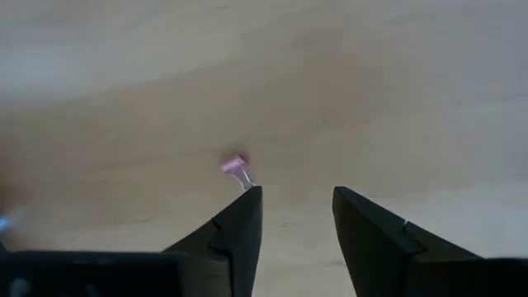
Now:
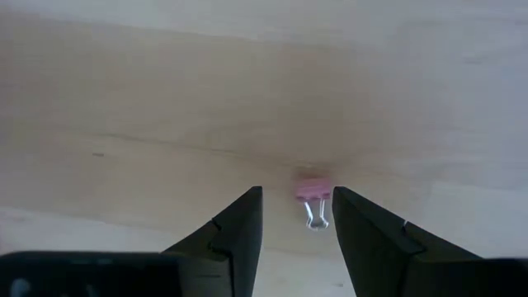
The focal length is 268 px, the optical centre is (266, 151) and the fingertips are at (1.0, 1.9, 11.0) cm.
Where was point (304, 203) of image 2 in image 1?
[232, 175]
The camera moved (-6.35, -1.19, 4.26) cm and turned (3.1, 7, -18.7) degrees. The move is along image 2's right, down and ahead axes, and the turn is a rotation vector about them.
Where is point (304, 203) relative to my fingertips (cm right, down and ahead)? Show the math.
In image 1: (232, 175)
Lens distortion: small
Without the rotation = (232, 175) rotated by (-3.1, -7, 18.7) degrees = (190, 172)
Disparity in x = 190 - 304 = -114 px
Pixels from centre = 190 - 266 = -76 px
Depth = (focal length * move right - pixels from centre * move ahead) / disparity = (268 * (-6.35) - (-76) * 4.26) / (-114) = (-1701.8 - (-323.76)) / (-114) = -1378.04 / (-114) = 12.1 cm
Right of the camera = (x - centre x) * depth / focal length = (304 - 266) * 12.1 / 268 = 1.7 cm
Down from the camera = (y - centre y) * depth / focal length = (203 - 151) * 12.1 / 268 = 2.3 cm
From the fingertips = (right, down, depth) - fingertips = (1.7, 2.3, 12.1) - (1.0, 1.9, 11.0) = (0.7, 0.4, 1.1) cm
Would the fingertips close on that exact spot? maybe
